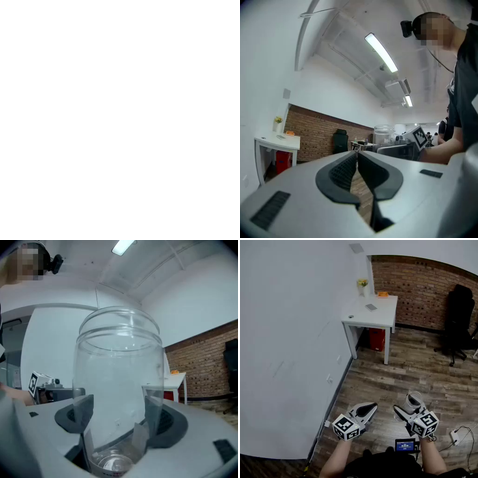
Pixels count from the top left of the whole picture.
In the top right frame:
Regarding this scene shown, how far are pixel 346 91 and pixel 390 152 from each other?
7.596 ft

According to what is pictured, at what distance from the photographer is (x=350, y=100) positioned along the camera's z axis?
2.292m

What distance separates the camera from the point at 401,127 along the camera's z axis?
4.571 m

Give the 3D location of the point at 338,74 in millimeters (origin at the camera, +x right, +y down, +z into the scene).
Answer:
(-656, -1426, 1973)

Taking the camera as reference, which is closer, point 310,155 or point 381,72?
point 310,155

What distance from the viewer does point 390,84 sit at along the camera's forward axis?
208.8cm

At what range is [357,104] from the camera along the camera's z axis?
2507 millimetres

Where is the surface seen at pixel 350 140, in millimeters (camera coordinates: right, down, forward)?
(-283, 742, 2386)

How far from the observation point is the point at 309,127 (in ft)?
4.989

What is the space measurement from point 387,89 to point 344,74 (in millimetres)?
1580

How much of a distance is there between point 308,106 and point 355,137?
72.15 inches

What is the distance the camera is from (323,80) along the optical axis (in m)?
1.651

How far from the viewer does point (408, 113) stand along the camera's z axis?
4.048 metres

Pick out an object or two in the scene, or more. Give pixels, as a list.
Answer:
- cup (383, 135)

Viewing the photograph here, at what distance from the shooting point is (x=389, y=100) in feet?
11.719

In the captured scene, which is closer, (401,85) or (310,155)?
(310,155)

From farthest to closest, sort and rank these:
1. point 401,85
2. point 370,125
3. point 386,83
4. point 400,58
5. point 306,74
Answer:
point 370,125 > point 386,83 > point 401,85 > point 400,58 > point 306,74

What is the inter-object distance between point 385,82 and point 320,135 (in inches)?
118.33
